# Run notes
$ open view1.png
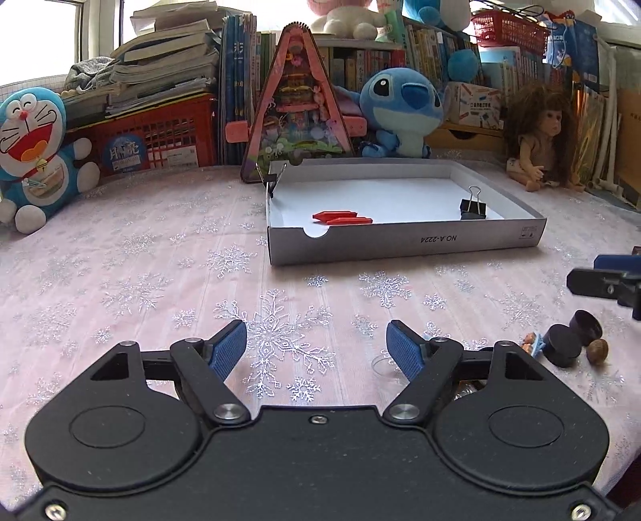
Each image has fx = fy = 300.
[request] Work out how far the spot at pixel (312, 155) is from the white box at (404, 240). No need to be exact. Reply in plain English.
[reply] Taking depth into account, the spot at pixel (312, 155) and the white box at (404, 240) are 264 mm apart.
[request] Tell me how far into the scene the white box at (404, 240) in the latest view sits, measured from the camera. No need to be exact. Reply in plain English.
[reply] The white box at (404, 240) in the latest view has a depth from the camera of 251 mm.
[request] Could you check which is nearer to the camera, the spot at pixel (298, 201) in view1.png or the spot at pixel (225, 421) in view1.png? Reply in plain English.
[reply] Checking the spot at pixel (298, 201) in view1.png against the spot at pixel (225, 421) in view1.png, the one with less depth is the spot at pixel (225, 421) in view1.png.
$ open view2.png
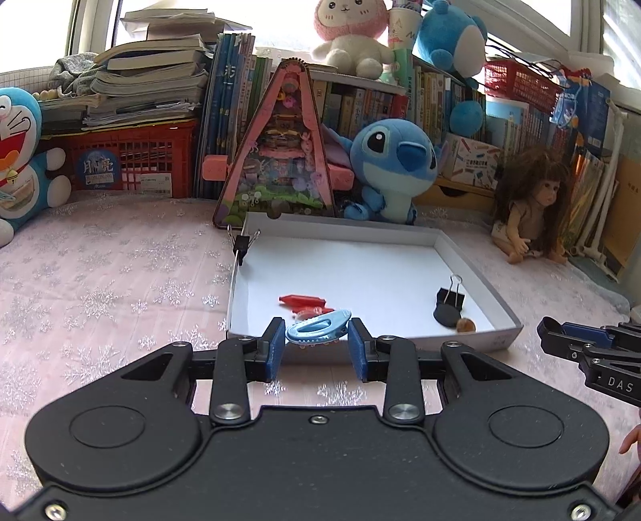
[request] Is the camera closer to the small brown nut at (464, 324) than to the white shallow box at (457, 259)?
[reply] yes
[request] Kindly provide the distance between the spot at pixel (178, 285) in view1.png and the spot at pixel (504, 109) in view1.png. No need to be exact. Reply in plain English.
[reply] As the crow flies, the spot at pixel (178, 285) in view1.png to the spot at pixel (504, 109) in view1.png is 727 mm.
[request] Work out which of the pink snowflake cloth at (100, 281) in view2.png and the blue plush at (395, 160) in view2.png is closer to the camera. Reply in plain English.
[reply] Of the pink snowflake cloth at (100, 281) in view2.png and the blue plush at (395, 160) in view2.png, the lower depth value goes to the pink snowflake cloth.
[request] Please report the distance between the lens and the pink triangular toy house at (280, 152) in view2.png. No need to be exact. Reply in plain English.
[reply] From the lens, the pink triangular toy house at (280, 152) in view2.png is about 404 mm away.
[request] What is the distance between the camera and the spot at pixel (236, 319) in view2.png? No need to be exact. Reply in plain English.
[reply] The spot at pixel (236, 319) in view2.png has a depth from the camera of 246 mm.
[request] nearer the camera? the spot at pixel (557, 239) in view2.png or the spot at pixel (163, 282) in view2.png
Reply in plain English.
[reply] Of the spot at pixel (557, 239) in view2.png and the spot at pixel (163, 282) in view2.png, the one in front from the camera's view is the spot at pixel (163, 282) in view2.png.
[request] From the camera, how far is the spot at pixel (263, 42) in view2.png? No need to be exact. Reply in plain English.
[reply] The depth of the spot at pixel (263, 42) in view2.png is 550 mm.
